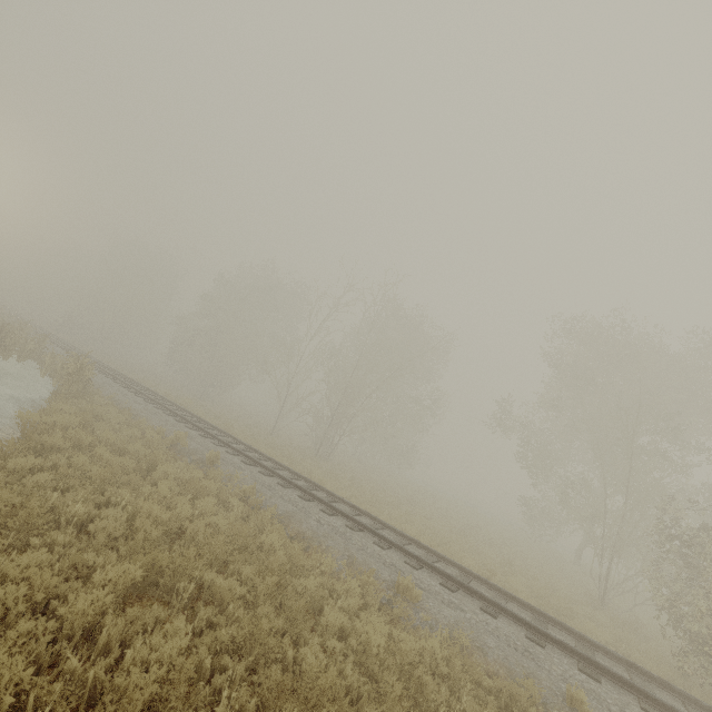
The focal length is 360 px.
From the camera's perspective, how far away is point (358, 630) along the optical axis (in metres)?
5.83

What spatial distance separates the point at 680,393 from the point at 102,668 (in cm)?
2712

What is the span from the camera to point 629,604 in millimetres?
18125

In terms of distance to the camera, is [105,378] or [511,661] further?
[105,378]

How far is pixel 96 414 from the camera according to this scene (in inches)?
502

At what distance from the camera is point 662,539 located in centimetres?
1282

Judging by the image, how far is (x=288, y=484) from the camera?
12.4 m

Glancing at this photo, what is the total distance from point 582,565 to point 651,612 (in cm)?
455

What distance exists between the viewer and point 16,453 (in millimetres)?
7352

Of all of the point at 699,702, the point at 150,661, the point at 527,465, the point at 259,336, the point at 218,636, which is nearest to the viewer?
the point at 150,661

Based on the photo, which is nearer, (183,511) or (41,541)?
(41,541)

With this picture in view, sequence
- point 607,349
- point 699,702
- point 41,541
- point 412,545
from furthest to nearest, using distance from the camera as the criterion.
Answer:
point 607,349, point 412,545, point 699,702, point 41,541

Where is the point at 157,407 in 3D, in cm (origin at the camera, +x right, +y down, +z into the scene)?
(-950, 247, 1703)

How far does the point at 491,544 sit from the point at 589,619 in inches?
223

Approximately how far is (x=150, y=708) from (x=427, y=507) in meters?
21.2

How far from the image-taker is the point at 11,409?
11156 millimetres

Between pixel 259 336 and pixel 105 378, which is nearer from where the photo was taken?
pixel 105 378

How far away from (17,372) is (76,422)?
984cm

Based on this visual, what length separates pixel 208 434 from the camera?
1528cm
